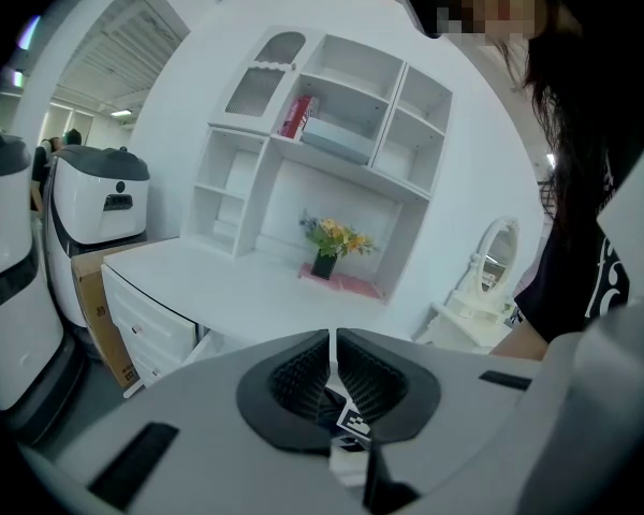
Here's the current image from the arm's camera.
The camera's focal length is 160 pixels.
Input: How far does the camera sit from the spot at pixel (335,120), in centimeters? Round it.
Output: Approximately 69 cm
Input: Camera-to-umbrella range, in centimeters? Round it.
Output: Not in frame
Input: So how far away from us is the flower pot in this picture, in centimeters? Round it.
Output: Approximately 62 cm
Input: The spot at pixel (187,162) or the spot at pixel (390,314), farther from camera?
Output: The spot at pixel (187,162)
